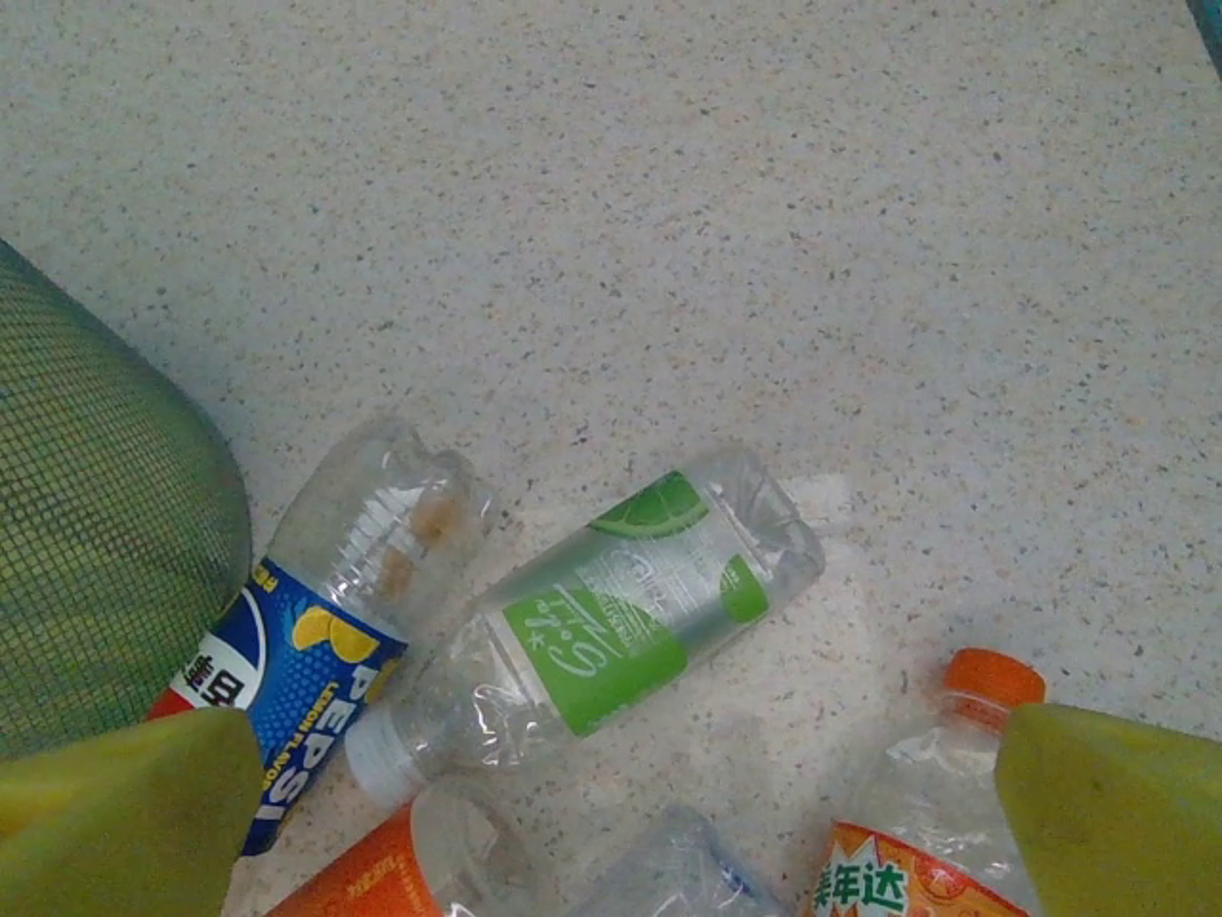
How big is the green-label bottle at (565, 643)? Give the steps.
Physical size ~ 16.1 cm
Endpoints: (357, 782), (788, 495)
Apparent size = sqrt((788 - 357)**2 + (782 - 495)**2) = 518 px
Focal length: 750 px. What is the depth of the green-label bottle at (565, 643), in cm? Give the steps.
Distance = focal length * physical size / apparent size = 750 * 16.1 / 518 = 23.3 cm
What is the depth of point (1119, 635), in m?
0.271
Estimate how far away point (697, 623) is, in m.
0.227
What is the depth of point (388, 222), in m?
0.344
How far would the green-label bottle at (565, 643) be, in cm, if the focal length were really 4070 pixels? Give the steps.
Distance = focal length * physical size / apparent size = 4070 * 16.1 / 518 = 126.5 cm
